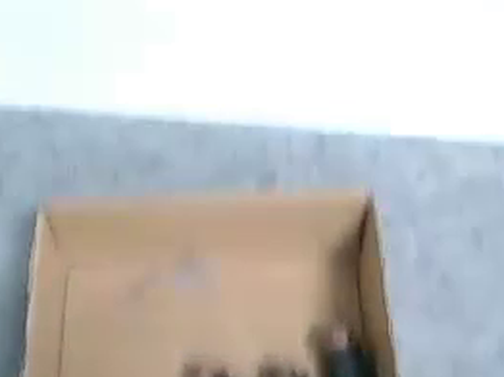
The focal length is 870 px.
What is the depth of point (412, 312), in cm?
41.3
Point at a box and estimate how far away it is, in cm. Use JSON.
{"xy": [147, 285], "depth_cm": 43.3}
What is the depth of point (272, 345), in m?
0.410
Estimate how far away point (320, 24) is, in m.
0.438
